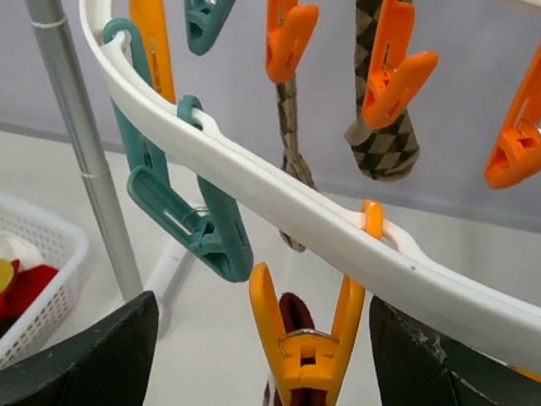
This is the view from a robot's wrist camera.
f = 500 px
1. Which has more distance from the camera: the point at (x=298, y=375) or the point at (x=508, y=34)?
point at (x=508, y=34)
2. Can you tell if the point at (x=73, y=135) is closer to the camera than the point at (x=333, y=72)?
Yes
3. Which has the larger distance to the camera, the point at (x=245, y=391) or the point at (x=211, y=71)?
point at (x=211, y=71)
